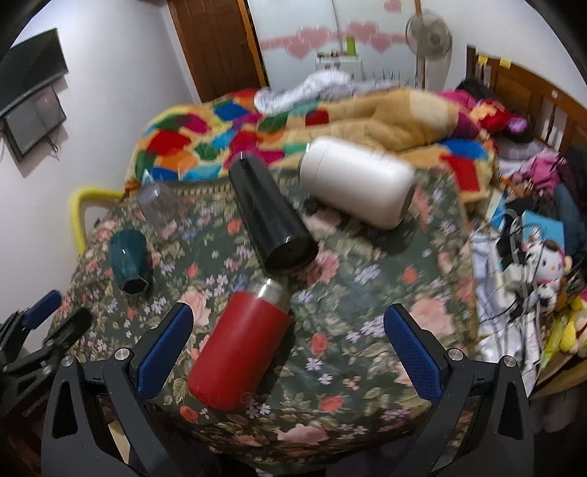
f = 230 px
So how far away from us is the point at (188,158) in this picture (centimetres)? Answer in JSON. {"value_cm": 62.7}
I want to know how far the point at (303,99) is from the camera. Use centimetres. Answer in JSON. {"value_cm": 69.3}
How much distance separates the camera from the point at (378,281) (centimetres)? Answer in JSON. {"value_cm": 22.2}
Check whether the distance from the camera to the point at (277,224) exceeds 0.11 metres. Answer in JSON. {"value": true}
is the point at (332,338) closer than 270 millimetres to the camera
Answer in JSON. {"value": true}
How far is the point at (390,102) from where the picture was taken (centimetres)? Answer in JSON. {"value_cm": 48.2}
